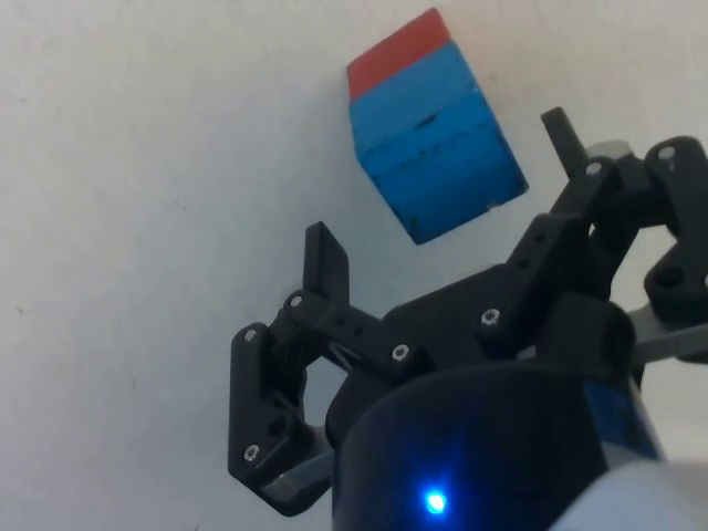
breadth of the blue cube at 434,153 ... 49 mm.
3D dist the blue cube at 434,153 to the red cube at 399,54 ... 70 mm.
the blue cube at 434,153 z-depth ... 244 mm.
